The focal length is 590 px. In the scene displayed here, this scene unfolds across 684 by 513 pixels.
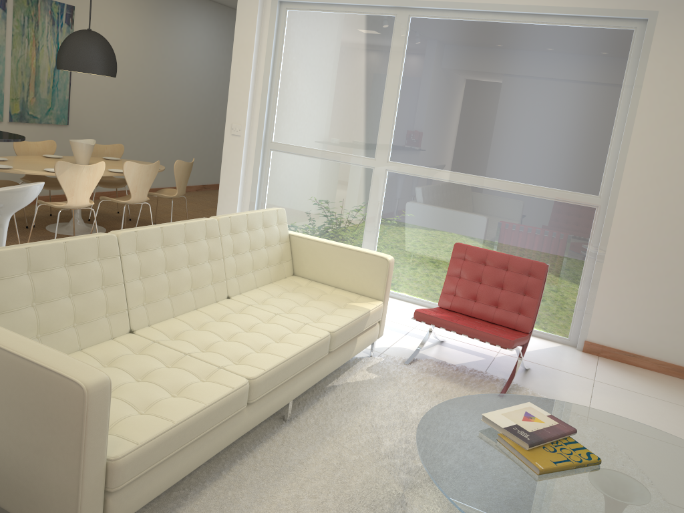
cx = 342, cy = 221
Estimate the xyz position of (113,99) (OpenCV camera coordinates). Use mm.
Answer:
(-3228, -1722, 8368)

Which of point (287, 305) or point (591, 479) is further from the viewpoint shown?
point (287, 305)

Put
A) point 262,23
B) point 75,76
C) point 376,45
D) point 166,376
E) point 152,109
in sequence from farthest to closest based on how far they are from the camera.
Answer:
point 152,109 > point 75,76 > point 262,23 > point 376,45 > point 166,376

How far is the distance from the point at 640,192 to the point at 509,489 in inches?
126

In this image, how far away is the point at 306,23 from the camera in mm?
5764

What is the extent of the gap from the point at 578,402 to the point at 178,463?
274cm

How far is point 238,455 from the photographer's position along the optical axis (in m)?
2.78

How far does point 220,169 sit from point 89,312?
327 inches

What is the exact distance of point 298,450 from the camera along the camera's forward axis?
9.50ft

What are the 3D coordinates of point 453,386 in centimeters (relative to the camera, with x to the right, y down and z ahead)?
(73, 107, 385)

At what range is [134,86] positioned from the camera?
8.66 metres

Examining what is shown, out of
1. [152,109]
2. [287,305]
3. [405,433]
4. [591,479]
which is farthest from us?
[152,109]

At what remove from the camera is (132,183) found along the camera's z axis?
607 cm

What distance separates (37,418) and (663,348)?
4.43 metres

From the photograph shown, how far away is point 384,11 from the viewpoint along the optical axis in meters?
5.39

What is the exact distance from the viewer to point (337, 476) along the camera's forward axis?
273 centimetres

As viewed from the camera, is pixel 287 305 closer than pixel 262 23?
Yes

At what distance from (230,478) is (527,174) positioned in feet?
11.5

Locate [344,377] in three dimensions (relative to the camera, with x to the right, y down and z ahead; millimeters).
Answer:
(15, 992, 3774)

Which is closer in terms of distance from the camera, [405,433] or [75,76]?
[405,433]

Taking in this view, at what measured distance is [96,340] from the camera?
273 centimetres

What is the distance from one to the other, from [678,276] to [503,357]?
4.83 feet

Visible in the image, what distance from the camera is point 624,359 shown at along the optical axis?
15.5 ft
